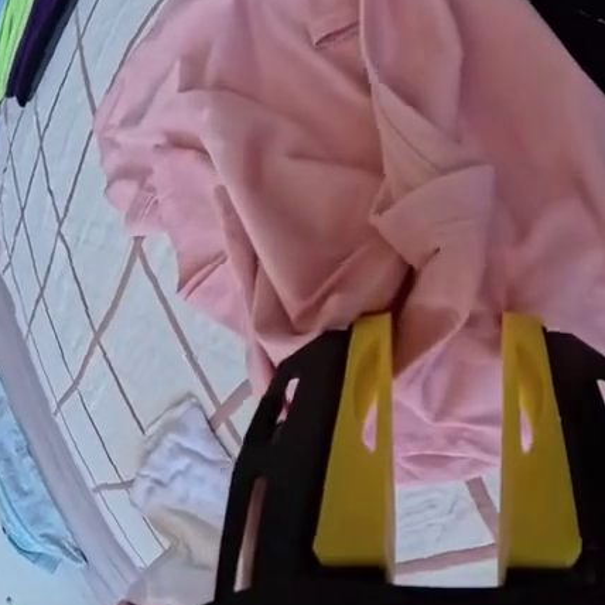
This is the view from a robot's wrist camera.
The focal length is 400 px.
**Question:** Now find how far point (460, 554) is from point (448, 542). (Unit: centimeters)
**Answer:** Approximately 1.2 centimetres.

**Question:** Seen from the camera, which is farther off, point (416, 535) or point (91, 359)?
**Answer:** Point (91, 359).

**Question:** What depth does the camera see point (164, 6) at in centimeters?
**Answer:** Approximately 30.3 centimetres.

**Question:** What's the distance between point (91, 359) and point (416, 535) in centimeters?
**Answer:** Approximately 46.4 centimetres.

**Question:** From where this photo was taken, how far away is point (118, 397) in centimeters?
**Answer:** Approximately 47.6 centimetres.

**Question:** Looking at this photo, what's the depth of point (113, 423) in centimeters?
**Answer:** Approximately 51.3 centimetres.

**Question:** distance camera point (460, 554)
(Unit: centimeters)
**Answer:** Approximately 20.7 centimetres.

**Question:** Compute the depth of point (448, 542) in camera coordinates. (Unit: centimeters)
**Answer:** Approximately 21.1 centimetres.

